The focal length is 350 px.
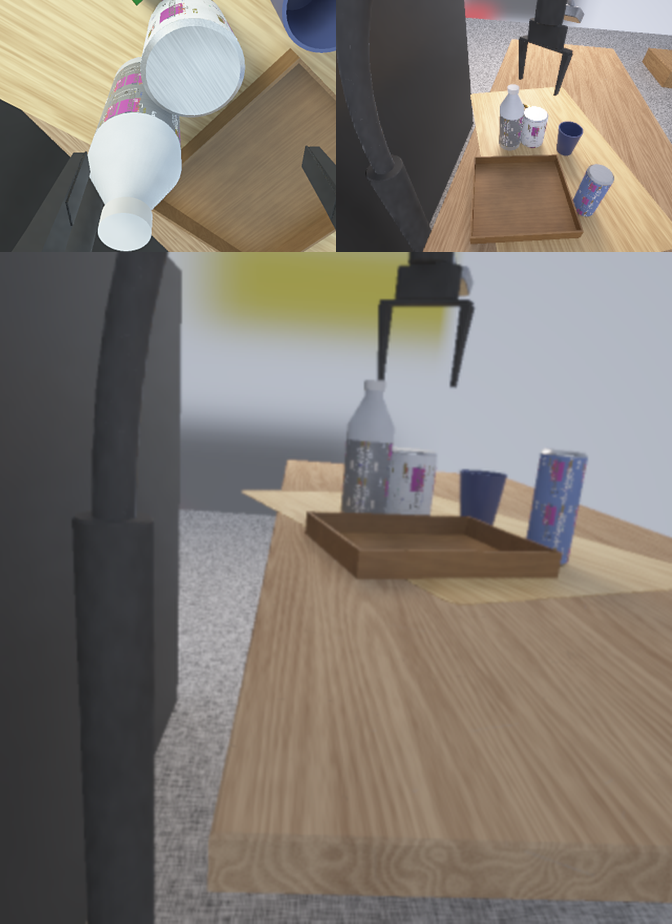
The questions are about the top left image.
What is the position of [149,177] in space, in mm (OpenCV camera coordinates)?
(-11, 32, 220)

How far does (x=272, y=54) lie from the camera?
35.3 cm

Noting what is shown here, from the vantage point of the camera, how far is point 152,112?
258mm

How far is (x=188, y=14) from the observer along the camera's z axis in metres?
0.243

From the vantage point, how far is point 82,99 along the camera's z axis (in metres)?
0.380

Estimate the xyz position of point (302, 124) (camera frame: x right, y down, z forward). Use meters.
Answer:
(0.149, -0.002, 0.390)

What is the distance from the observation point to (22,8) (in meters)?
0.334

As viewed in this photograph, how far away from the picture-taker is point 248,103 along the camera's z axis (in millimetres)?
350

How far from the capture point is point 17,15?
337mm

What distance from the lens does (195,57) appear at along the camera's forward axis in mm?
242

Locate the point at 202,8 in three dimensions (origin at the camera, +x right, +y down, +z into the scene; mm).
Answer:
(26, -87, 262)

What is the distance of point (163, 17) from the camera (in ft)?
0.853
